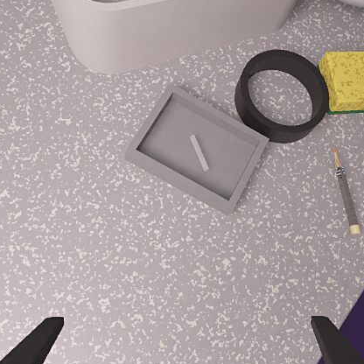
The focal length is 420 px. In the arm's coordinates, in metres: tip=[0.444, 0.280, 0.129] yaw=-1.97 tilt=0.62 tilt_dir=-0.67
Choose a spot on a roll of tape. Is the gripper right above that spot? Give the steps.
Roll of tape: pixel (295, 70)
Going straight down, the gripper lands at: (160, 324)
Error right in the image ≈ 0.128 m
Error up in the image ≈ 0.253 m
Image right, in the arm's axes = (cos(yaw), sin(yaw)) = (cos(-1.97), sin(-1.97)) = (-0.389, -0.921)
Image up, in the arm's axes = (-sin(yaw), cos(yaw)) = (0.921, -0.389)
Move = error right × image right + error up × image up = 0.128 × (-0.389, -0.921) + 0.253 × (0.921, -0.389) = (0.183, -0.216) m
New position = tip + move = (0.444, 0.280) + (0.183, -0.216) = (0.627, 0.064) m
Distance to move = √(0.183² + (-0.216)²) = 0.283 m
Lined up (within 0.02 m)? 0.283 ≥ 0.02, so no
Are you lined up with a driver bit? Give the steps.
Driver bit: pixel (199, 153)
Going straight down, the gripper lands at: (160, 324)
Error right in the image ≈ 0.029 m
Error up in the image ≈ 0.151 m
Image right, in the arm's axes = (cos(yaw), sin(yaw)) = (cos(-1.97), sin(-1.97)) = (-0.389, -0.921)
Image up, in the arm's axes = (-sin(yaw), cos(yaw)) = (0.921, -0.389)
Move = error right × image right + error up × image up = 0.029 × (-0.389, -0.921) + 0.151 × (0.921, -0.389) = (0.128, -0.085) m
New position = tip + move = (0.444, 0.280) + (0.128, -0.085) = (0.572, 0.195) m
Distance to move = √(0.128² + (-0.085)²) = 0.154 m
Lined up (within 0.02 m)? 0.154 ≥ 0.02, so no
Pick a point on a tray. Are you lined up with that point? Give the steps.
Tray: pixel (179, 154)
Going straight down, the gripper lands at: (160, 324)
Error right in the image ≈ 0.011 m
Error up in the image ≈ 0.151 m
Image right, in the arm's axes = (cos(yaw), sin(yaw)) = (cos(-1.97), sin(-1.97)) = (-0.389, -0.921)
Image up, in the arm's axes = (-sin(yaw), cos(yaw)) = (0.921, -0.389)
Move = error right × image right + error up × image up = 0.011 × (-0.389, -0.921) + 0.151 × (0.921, -0.389) = (0.135, -0.069) m
New position = tip + move = (0.444, 0.280) + (0.135, -0.069) = (0.579, 0.211) m
Distance to move = √(0.135² + (-0.069)²) = 0.152 m
Lined up (within 0.02 m)? 0.152 ≥ 0.02, so no
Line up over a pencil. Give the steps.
Pencil: pixel (346, 196)
Going straight down, the gripper lands at: (160, 324)
Error right in the image ≈ 0.173 m
Error up in the image ≈ 0.119 m
Image right, in the arm's axes = (cos(yaw), sin(yaw)) = (cos(-1.97), sin(-1.97)) = (-0.389, -0.921)
Image up, in the arm's axes = (-sin(yaw), cos(yaw)) = (0.921, -0.389)
Move = error right × image right + error up × image up = 0.173 × (-0.389, -0.921) + 0.119 × (0.921, -0.389) = (0.042, -0.206) m
New position = tip + move = (0.444, 0.280) + (0.042, -0.206) = (0.486, 0.074) m
Distance to move = √(0.042² + (-0.206)²) = 0.210 m
Lined up before the move (within 0.02 m)? 0.210 ≥ 0.02, so no
